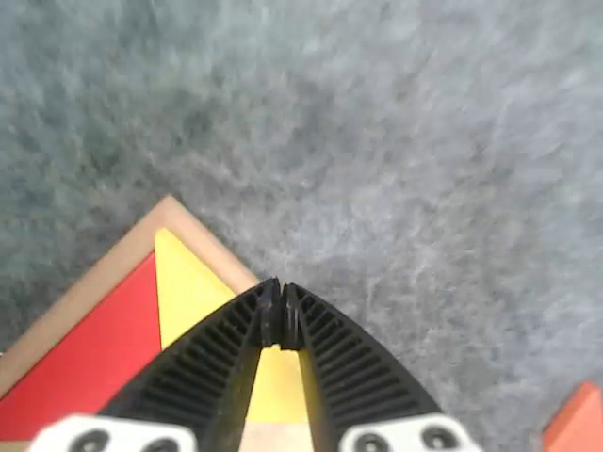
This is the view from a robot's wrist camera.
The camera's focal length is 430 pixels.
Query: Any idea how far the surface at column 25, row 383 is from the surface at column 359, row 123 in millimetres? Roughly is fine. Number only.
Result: 153
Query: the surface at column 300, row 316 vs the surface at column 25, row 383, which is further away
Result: surface at column 25, row 383
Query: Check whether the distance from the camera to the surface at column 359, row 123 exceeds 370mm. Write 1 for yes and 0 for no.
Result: 0
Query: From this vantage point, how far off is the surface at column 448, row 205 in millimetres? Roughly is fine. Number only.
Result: 166
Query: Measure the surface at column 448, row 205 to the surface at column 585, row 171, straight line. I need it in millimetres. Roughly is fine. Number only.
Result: 58
